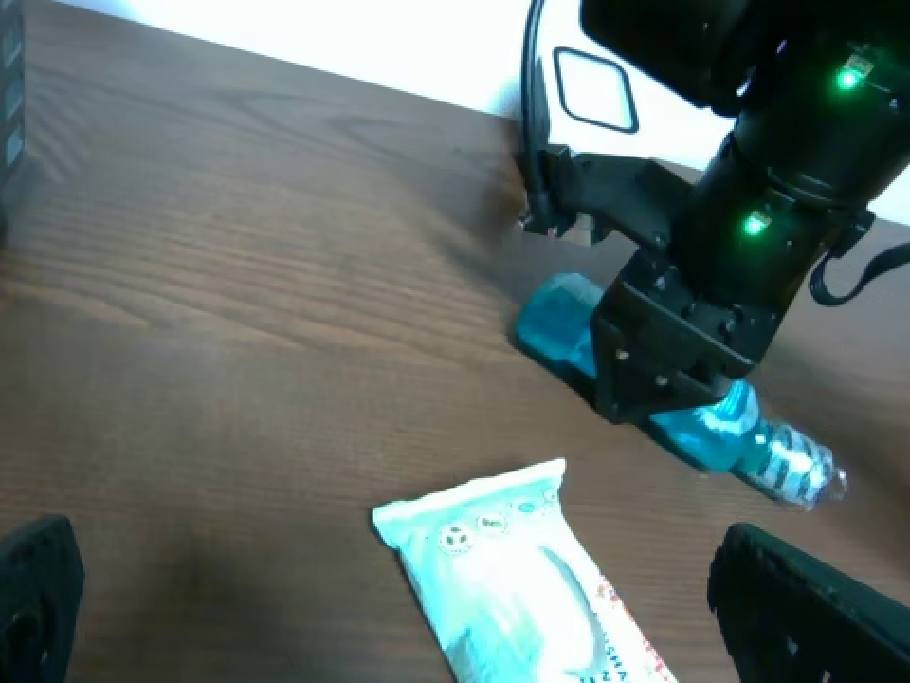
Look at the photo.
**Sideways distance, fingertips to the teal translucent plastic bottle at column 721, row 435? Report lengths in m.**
right by 0.154

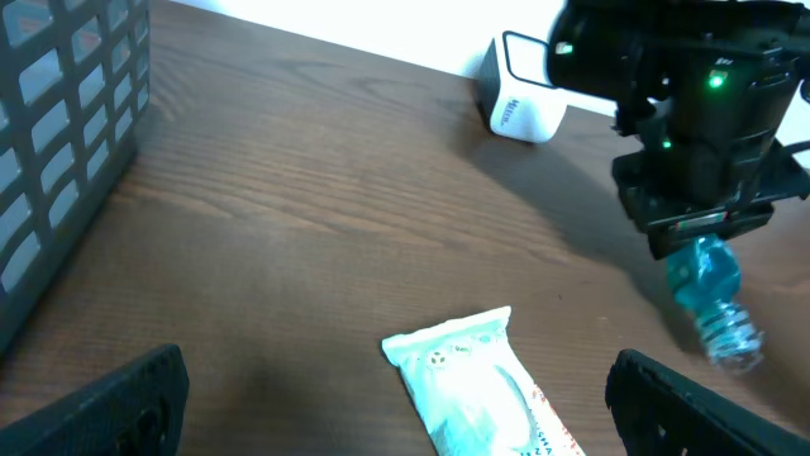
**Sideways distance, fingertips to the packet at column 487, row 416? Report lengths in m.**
right by 0.041

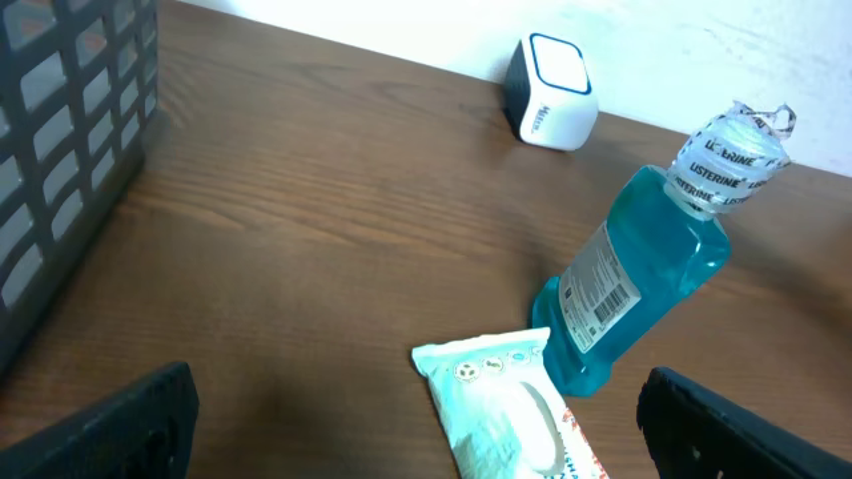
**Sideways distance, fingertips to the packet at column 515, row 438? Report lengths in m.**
right by 0.042

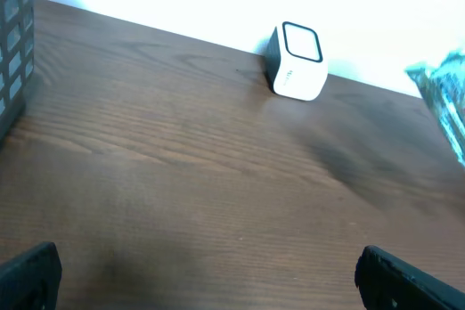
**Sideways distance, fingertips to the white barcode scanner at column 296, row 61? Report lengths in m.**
right by 0.126

